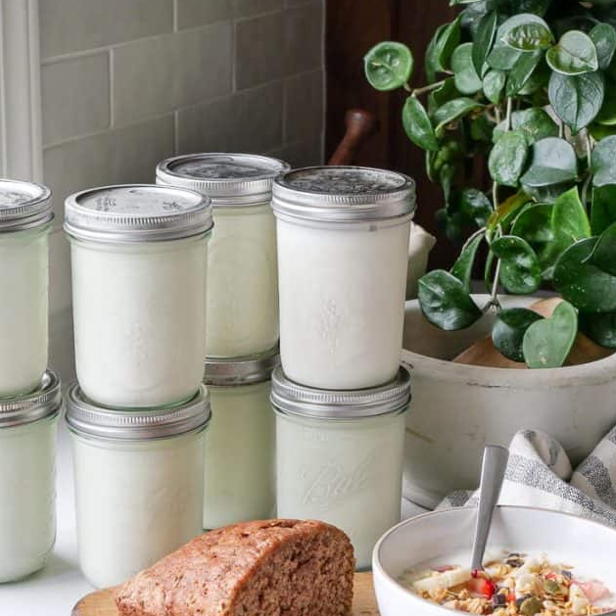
How far would I have to move to get from the stacked mason jar at column 341, row 347 to the white ceramic planter pot at column 501, row 402 in a straight line, in m?
0.15

How far would I have to move to get from the silver metal jar lid at column 136, row 213 to the glass mason jar of yogurt at column 138, row 293 in a straight line, in m?
0.05

How far would I have to move to get from the loaf of bread at column 241, row 600 to point column 226, row 125 in a straight line, in m?
0.68

How far would I have to move to get from point column 94, row 256 to point column 166, row 10 in a straight line, in m?
0.45

What is the depth value of the white ceramic planter pot, in m?
1.41

Say the depth of the loaf of bread. Answer in m.
1.21

What distance separates the glass mason jar of yogurt at column 138, row 293 from the camera, in m?
1.28

